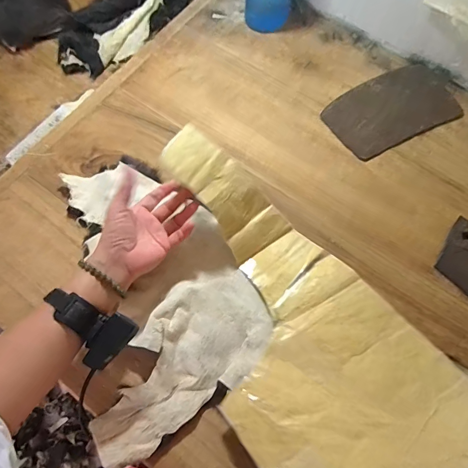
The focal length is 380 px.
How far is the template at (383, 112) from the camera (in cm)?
63.8
